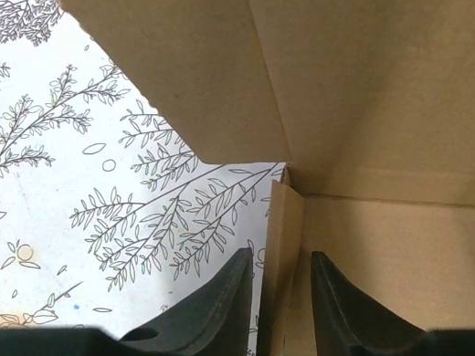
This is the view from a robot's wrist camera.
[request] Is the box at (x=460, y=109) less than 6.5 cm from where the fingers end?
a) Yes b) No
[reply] b
